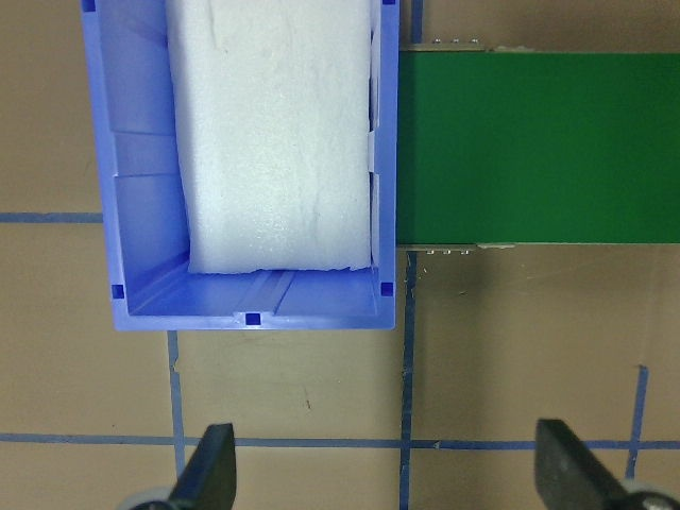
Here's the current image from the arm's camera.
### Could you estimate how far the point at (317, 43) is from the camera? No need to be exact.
It's about 16 in away.

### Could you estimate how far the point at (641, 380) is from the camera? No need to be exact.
It's about 20 in away.

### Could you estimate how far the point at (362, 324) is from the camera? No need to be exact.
It's about 14 in away.

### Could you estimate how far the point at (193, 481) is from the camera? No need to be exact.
It's about 4 in away.

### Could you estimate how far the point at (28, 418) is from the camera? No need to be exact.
It's about 20 in away.

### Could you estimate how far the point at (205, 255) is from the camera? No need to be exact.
It's about 17 in away.

